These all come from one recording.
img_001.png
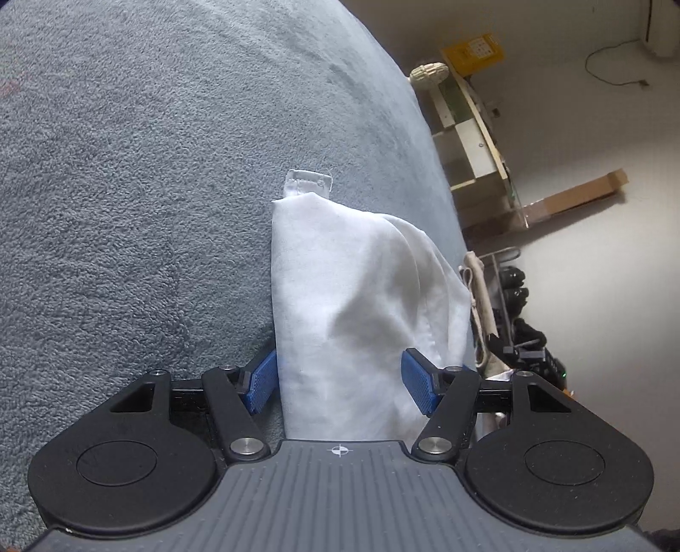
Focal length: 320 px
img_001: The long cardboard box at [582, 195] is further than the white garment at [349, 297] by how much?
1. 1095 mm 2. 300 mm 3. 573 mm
1
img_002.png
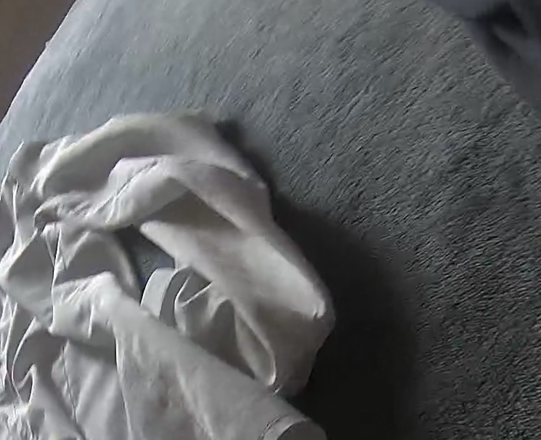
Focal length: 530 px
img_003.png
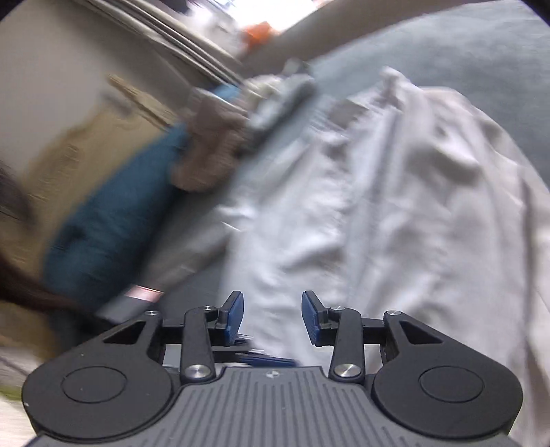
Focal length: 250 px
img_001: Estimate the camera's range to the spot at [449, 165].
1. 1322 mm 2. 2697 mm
1
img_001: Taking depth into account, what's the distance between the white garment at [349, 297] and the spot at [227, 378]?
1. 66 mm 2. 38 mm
1
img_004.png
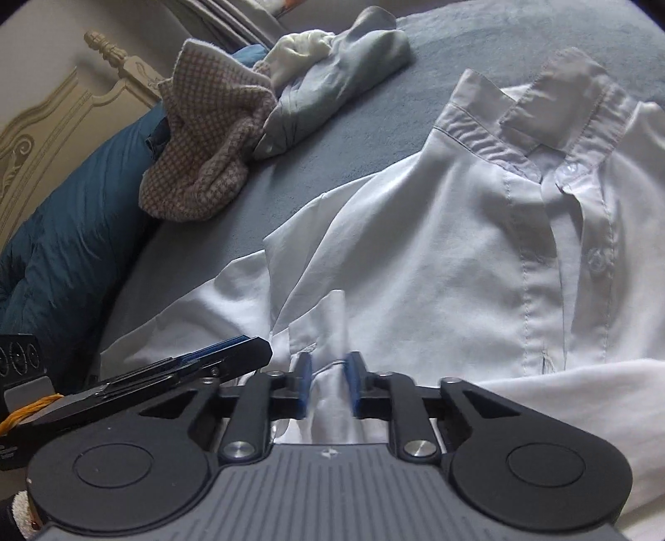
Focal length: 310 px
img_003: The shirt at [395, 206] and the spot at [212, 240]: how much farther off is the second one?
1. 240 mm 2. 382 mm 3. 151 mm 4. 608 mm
1
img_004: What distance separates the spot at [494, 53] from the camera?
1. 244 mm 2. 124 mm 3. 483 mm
1
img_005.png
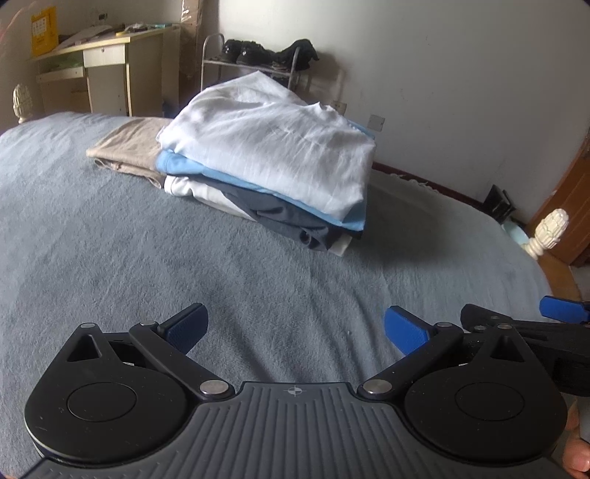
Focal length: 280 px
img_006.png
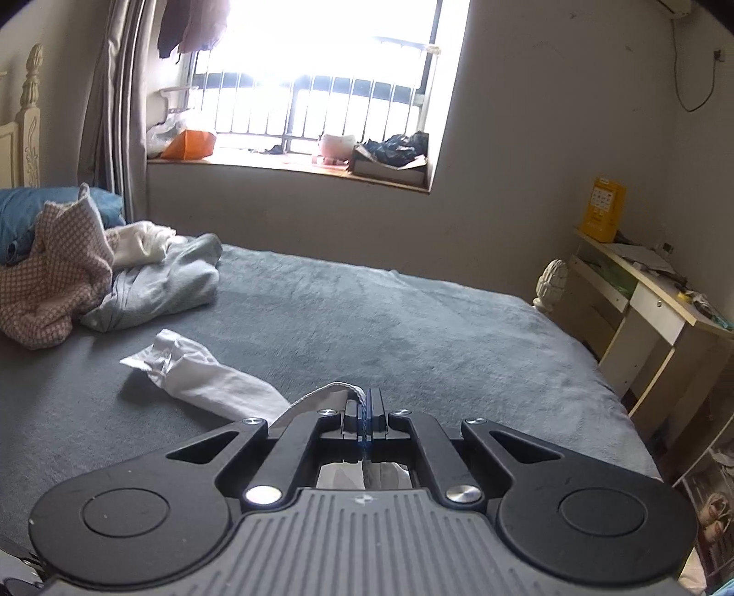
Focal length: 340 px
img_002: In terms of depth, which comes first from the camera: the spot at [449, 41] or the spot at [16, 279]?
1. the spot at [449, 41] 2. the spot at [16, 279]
1
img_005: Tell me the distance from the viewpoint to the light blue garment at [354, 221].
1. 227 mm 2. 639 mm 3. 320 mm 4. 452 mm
3
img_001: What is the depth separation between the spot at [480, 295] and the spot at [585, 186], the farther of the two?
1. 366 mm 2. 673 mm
2
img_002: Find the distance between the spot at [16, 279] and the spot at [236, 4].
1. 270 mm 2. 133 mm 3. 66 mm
1
